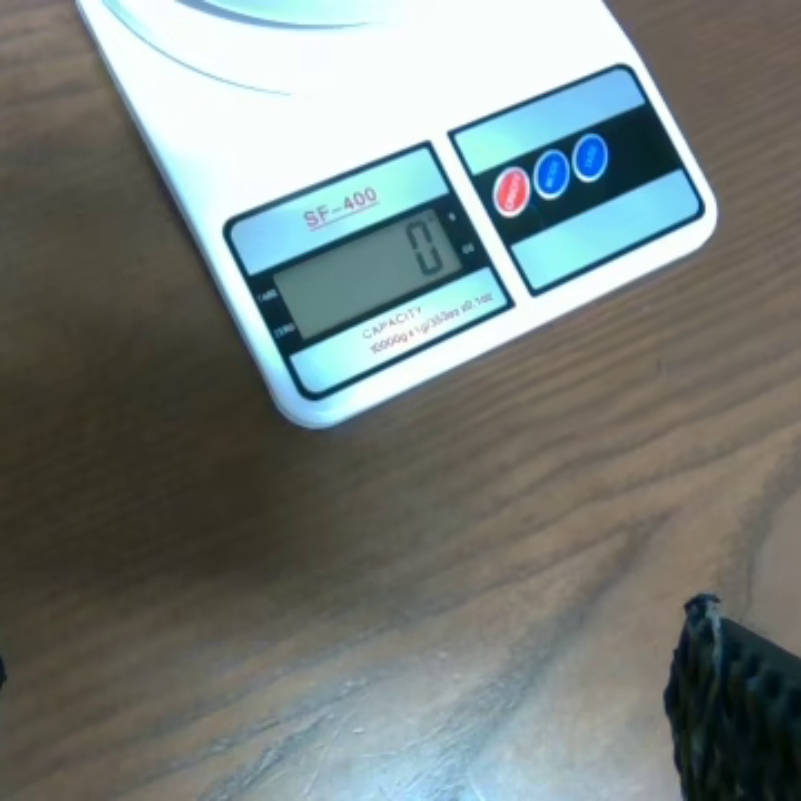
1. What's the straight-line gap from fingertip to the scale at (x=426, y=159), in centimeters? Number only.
16
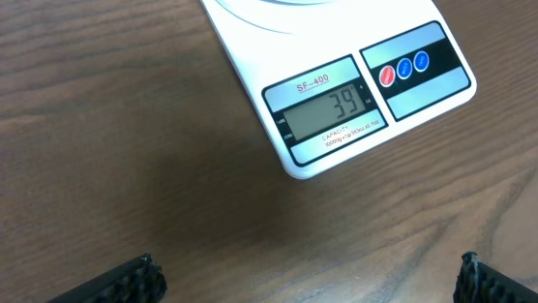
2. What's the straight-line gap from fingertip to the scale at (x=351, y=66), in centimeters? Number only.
16
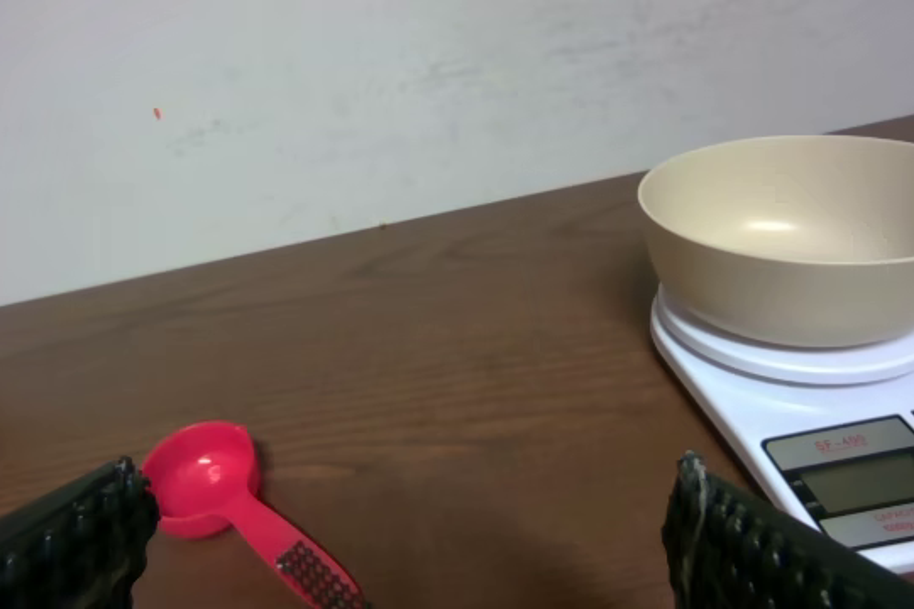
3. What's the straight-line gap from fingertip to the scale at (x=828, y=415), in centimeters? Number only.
26
